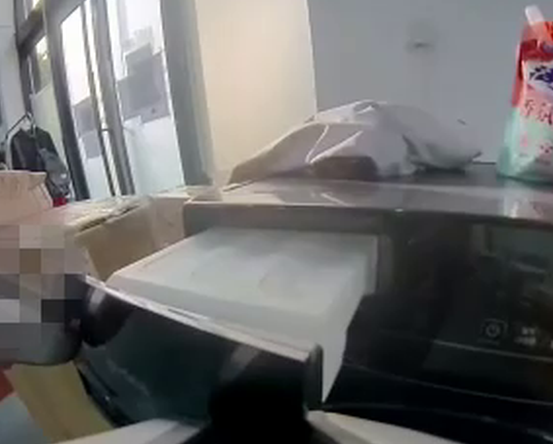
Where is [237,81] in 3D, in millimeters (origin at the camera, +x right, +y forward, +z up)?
(-207, 1573, 782)

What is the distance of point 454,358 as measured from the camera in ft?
0.615

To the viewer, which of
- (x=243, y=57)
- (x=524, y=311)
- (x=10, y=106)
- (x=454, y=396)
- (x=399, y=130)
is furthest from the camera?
(x=10, y=106)

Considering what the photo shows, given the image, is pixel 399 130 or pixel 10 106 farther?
pixel 10 106

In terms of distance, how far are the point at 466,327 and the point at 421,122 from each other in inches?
11.73

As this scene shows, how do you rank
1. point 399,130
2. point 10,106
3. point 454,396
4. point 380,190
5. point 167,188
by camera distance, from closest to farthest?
point 454,396
point 380,190
point 399,130
point 167,188
point 10,106

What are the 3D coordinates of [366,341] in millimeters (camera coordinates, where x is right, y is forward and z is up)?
(75, 222, -95)

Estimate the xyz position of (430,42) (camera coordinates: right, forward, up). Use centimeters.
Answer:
(50.1, 85.6, 59.8)

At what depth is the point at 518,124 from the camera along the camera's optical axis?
0.341 meters

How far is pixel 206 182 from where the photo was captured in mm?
1842

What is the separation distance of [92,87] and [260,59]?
154.4 cm

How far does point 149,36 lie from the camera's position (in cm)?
174.8

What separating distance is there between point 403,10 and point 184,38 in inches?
50.97

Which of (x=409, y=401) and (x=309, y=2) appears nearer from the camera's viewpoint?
(x=409, y=401)

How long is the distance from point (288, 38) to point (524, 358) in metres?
1.580

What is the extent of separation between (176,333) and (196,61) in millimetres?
1915

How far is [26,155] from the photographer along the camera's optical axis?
2.050 metres

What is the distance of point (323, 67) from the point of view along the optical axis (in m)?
1.038

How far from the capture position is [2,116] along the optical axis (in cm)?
257.2

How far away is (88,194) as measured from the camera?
2.542 m

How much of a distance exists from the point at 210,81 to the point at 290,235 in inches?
66.45

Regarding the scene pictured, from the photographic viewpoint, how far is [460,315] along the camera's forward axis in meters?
0.183

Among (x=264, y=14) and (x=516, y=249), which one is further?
(x=264, y=14)
